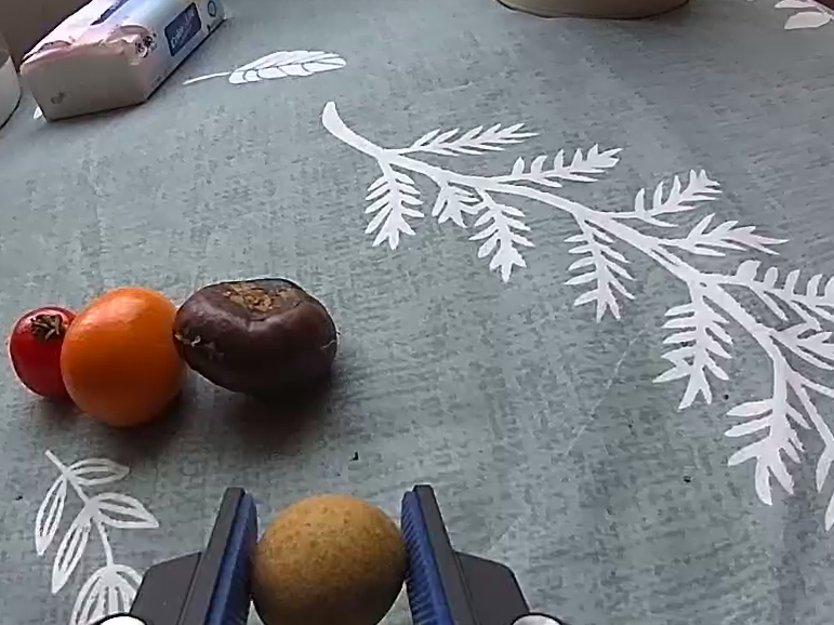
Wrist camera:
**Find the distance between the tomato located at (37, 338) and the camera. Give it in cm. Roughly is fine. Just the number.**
20

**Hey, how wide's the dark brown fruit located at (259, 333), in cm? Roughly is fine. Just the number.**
4

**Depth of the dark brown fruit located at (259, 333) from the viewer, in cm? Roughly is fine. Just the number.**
17

